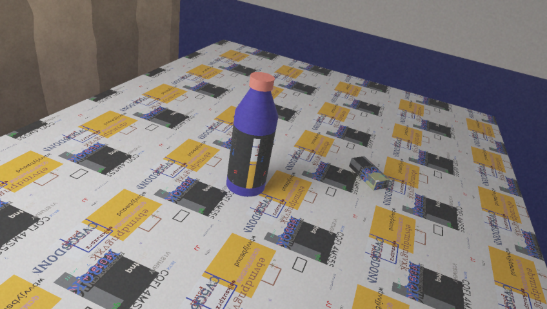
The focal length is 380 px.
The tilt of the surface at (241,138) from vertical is 0°.
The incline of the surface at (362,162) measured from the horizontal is 1°.
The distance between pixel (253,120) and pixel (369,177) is 0.232 meters.
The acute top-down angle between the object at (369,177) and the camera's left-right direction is 65°.
